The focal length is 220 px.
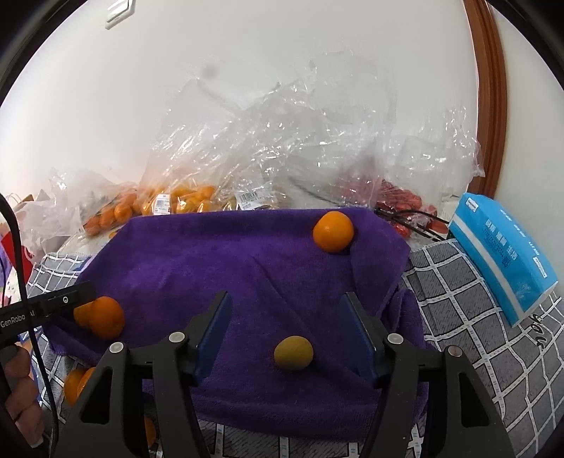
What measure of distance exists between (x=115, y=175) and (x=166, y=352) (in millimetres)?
526

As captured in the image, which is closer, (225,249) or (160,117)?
(225,249)

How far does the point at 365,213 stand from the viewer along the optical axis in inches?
8.83

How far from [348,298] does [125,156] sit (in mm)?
516

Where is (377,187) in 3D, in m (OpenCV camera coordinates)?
(0.111, -0.064, 0.241)

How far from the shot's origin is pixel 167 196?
30.7 cm

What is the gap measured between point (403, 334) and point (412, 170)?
10.59 inches

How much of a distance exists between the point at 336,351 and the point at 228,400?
0.271ft

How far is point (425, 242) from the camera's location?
0.721 ft

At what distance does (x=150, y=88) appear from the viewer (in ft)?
0.932

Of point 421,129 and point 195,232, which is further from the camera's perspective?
point 421,129

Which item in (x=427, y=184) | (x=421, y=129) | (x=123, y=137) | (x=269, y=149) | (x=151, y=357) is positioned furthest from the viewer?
(x=123, y=137)

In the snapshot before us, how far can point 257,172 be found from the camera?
26.8 cm

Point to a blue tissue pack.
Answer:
[501, 254]

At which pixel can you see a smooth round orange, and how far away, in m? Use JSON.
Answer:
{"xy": [333, 231], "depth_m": 0.202}

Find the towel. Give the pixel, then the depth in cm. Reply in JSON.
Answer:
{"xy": [212, 268], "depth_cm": 21.8}

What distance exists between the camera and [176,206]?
0.297 m

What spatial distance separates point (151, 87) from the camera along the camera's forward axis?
11.19 inches

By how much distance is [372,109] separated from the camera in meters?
0.167

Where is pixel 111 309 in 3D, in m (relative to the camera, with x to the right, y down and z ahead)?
(-0.155, 0.062, 0.139)
